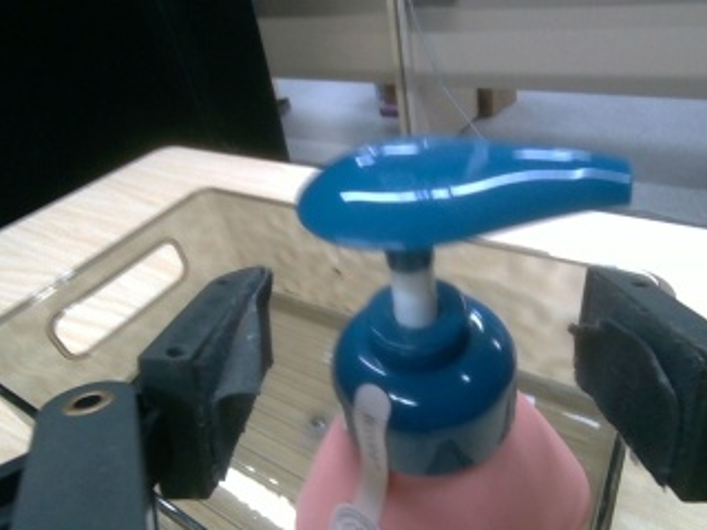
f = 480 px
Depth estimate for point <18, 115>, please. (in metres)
0.937 metres
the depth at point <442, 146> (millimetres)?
73 millimetres
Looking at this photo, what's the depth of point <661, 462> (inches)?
2.8 inches
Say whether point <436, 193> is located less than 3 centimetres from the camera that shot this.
no
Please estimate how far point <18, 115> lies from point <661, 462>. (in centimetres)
114.4 centimetres
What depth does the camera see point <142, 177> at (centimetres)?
54.0 centimetres
